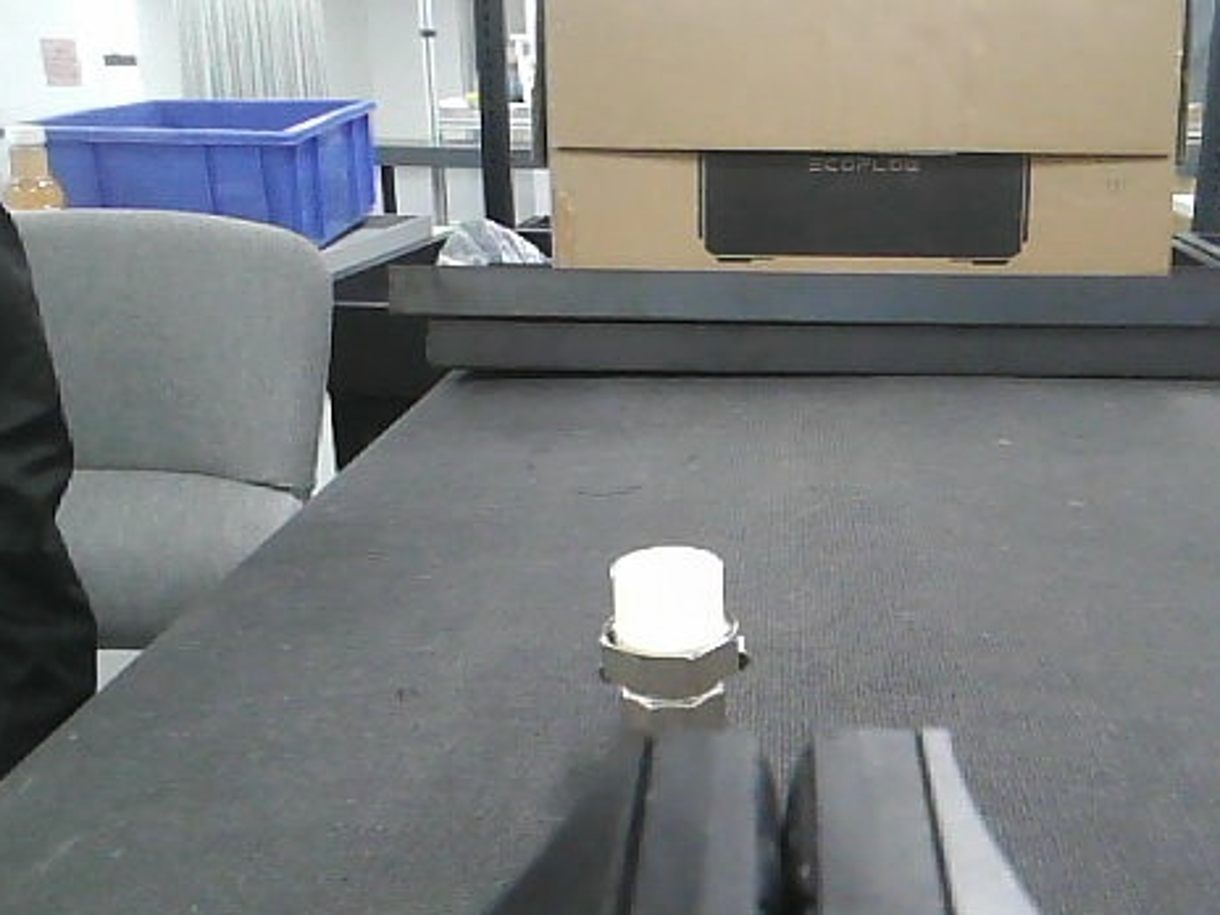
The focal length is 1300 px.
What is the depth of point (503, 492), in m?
0.73
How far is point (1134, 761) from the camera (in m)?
0.45
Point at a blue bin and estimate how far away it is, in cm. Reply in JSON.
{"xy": [290, 164], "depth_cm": 156.1}
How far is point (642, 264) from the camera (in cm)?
96.9
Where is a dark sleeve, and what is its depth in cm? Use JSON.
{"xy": [19, 621], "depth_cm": 72.1}
